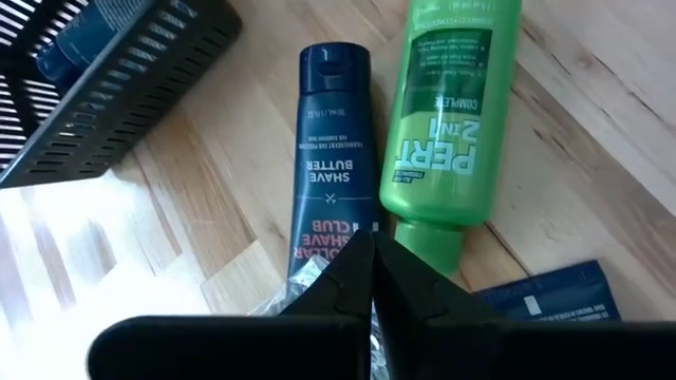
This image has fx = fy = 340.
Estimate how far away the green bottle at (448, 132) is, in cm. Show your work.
Actual size ≈ 3.8 cm
Endpoints: (389, 124), (502, 140)
Apparent size = √((502 − 389)² + (140 − 124)²) = 114 px
Distance from the camera = focal length × actual size / apparent size = 340 × 3.8 / 114 = 11.3 cm
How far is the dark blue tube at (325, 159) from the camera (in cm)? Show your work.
Actual size ≈ 3.2 cm
Endpoints: (295, 158), (377, 163)
Apparent size = √((377 − 295)² + (163 − 158)²) = 82 px
Distance from the camera = focal length × actual size / apparent size = 340 × 3.2 / 82 = 13.3 cm
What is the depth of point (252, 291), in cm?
16.3
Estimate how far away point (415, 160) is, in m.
0.114
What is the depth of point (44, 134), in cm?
15.0
